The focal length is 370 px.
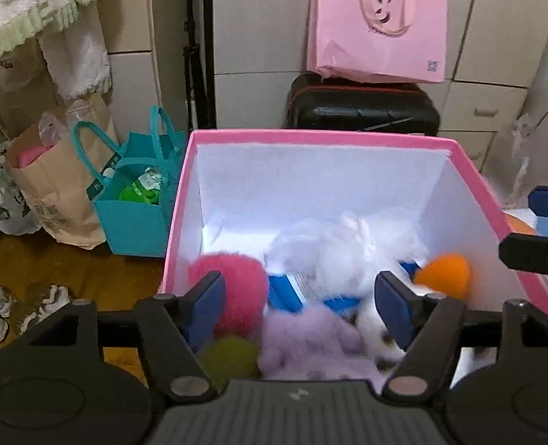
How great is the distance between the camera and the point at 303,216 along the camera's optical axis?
317 mm

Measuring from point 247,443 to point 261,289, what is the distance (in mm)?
200

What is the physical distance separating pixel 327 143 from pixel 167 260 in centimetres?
14.6

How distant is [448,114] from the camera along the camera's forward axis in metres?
1.058

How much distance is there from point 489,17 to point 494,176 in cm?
59.7

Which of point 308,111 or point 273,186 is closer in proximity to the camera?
point 273,186

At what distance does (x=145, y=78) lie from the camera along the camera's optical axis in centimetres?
99.3

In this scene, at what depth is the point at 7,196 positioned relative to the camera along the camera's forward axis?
0.838m

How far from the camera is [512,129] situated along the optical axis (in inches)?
42.01

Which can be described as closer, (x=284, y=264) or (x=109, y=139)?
(x=284, y=264)

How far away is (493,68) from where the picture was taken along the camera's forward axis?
937 millimetres

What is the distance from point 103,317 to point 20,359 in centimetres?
3.2

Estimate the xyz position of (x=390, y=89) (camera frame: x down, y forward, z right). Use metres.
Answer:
(-0.315, 0.814, 0.277)

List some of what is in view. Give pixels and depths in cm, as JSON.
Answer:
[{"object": "lilac plush", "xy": [311, 342], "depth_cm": 20.7}, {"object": "green ball", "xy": [229, 355], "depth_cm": 21.8}, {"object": "orange ball", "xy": [446, 275], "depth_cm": 24.0}, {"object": "pink pompom", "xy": [237, 293], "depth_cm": 23.9}, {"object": "black suitcase", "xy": [361, 109], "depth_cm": 78.0}, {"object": "white fluffy toy", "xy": [351, 247], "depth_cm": 24.2}]

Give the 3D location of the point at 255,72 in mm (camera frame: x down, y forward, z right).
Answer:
(-385, 903, -50)

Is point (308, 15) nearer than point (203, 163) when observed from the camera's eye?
No

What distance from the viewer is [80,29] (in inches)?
30.37

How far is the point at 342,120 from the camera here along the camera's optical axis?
785 millimetres
